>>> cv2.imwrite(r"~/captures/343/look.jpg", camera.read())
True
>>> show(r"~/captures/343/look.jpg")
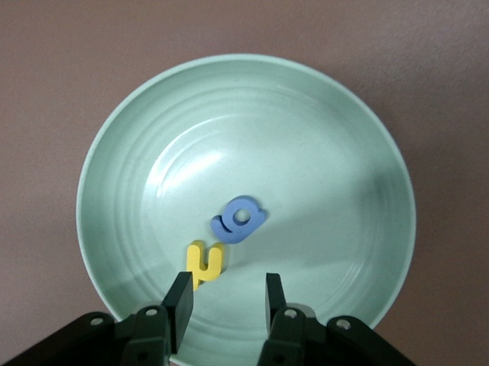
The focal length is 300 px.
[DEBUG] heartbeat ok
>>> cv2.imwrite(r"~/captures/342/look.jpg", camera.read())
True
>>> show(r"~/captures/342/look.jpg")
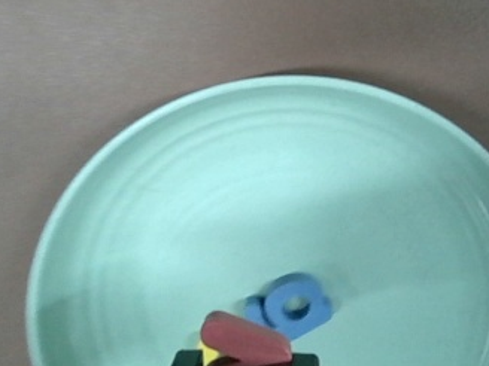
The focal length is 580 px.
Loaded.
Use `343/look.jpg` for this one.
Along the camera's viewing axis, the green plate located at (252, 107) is 179 mm out.
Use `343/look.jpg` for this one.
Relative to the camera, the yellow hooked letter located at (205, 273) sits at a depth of 196 mm.
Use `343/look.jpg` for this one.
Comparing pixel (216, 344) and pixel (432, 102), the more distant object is pixel (216, 344).
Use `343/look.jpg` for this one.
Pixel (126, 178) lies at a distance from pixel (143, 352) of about 129 mm.
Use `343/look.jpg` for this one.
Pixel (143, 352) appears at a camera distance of 86 mm.
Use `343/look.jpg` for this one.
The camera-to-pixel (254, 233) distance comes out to 197 mm.
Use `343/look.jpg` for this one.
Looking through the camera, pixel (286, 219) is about 193 mm away.
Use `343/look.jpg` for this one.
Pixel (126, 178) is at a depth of 193 mm.
